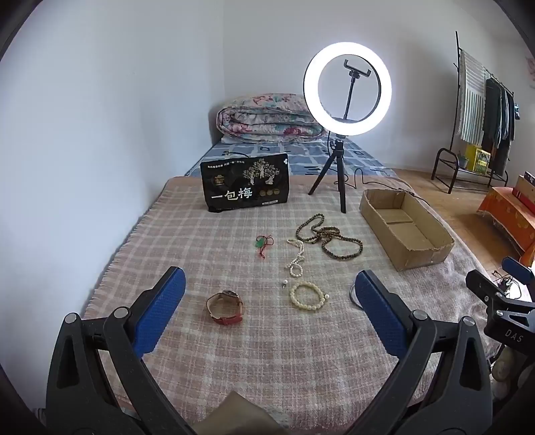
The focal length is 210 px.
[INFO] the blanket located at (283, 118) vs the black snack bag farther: blanket
